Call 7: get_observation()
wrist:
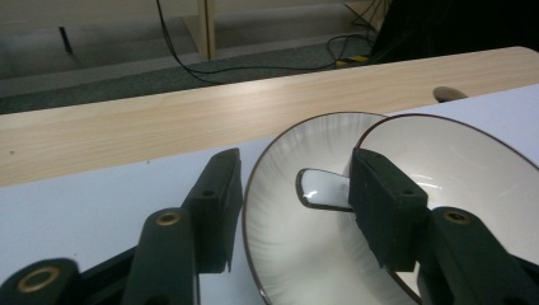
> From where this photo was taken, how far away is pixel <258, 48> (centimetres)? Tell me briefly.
153.8 centimetres.
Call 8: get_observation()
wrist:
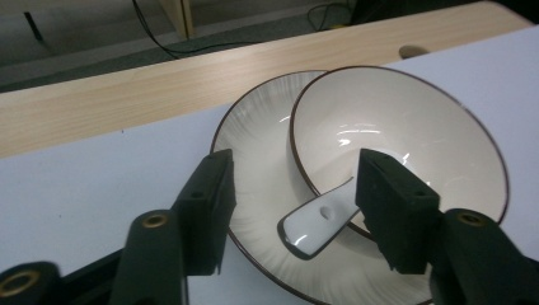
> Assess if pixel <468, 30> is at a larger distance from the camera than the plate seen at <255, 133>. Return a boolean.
True
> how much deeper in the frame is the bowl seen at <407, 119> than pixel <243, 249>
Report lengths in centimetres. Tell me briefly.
Estimated 3.6 centimetres.
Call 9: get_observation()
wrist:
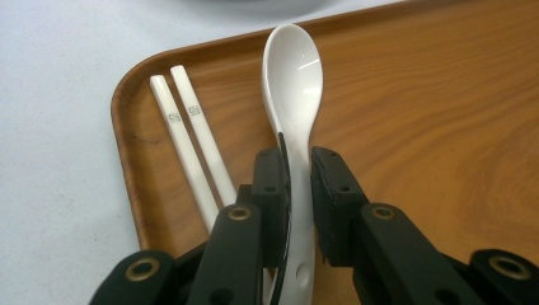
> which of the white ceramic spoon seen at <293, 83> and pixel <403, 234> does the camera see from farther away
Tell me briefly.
Looks like the white ceramic spoon seen at <293, 83>.
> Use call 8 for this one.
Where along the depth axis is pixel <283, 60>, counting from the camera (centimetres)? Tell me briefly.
It's roughly 32.4 centimetres from the lens.
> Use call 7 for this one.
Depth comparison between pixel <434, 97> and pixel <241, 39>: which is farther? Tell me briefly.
The farther one is pixel <241, 39>.
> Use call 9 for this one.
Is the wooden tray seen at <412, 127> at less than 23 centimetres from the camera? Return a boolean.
True
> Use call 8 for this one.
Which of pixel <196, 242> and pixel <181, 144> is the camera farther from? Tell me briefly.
That's pixel <181, 144>.
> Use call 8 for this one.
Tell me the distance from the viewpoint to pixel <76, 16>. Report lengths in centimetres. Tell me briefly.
It's roughly 139.5 centimetres from the lens.
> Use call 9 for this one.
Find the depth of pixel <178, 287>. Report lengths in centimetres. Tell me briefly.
Its depth is about 5.8 centimetres.
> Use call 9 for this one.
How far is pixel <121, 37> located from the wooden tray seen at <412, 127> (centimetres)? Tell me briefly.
Approximately 17.4 centimetres.
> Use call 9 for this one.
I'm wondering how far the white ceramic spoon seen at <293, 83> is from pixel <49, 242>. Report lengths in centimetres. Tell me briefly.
Looks like 11.9 centimetres.
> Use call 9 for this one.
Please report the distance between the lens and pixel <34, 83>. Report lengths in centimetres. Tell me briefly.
It's 13.9 centimetres away.
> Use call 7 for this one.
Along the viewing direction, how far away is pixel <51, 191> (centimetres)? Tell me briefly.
It's about 18.2 centimetres away.
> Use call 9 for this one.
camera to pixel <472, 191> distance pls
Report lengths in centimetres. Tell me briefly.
Pixel <472, 191> sits about 13.0 centimetres away.
